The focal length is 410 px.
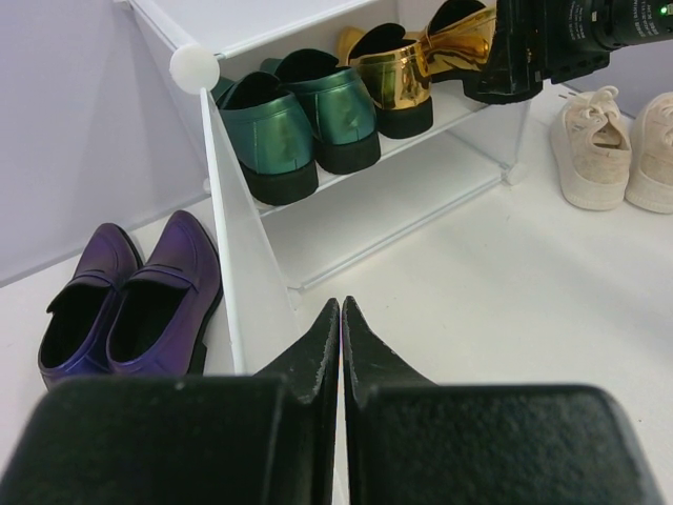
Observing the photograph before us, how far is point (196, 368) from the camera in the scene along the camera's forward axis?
482mm

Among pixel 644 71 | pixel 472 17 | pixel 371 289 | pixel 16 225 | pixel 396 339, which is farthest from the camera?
pixel 644 71

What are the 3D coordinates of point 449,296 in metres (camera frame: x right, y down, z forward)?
(0.138, 0.054, 0.531)

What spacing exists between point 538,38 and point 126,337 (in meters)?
0.513

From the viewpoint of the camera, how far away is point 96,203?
2.136 ft

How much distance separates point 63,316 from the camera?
48.6 cm

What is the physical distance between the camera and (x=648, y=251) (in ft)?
1.757

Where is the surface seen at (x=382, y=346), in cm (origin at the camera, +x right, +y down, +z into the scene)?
(1.0, 2.2, 9.9)

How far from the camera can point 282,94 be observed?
0.439m

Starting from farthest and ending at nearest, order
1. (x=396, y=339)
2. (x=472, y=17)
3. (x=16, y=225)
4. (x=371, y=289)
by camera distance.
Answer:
(x=16, y=225), (x=371, y=289), (x=396, y=339), (x=472, y=17)

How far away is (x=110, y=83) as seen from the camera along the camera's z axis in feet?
1.836

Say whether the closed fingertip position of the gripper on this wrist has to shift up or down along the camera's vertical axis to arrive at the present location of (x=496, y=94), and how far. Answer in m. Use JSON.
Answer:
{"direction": "up", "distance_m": 0.188}

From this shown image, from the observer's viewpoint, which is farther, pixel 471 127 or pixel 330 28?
pixel 471 127

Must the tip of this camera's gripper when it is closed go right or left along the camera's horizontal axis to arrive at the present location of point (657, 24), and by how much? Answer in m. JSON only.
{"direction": "right", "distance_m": 0.226}

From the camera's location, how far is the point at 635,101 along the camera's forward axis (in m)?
0.771

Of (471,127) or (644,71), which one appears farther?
(644,71)

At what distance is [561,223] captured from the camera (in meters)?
0.583

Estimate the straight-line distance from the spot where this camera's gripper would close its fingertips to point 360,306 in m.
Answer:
0.391

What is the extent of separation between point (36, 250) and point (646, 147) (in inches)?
36.54

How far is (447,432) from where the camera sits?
32mm

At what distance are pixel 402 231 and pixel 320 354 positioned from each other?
52.0 cm

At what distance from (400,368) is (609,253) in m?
0.571

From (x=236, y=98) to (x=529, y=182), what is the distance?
458mm

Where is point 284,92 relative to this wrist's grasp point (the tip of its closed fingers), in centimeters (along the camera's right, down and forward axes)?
(-6.0, -19.1, 28.9)

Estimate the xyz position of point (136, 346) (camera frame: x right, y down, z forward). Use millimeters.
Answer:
(-228, 102, 452)

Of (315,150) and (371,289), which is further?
(371,289)

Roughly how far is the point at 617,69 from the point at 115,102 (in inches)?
34.56
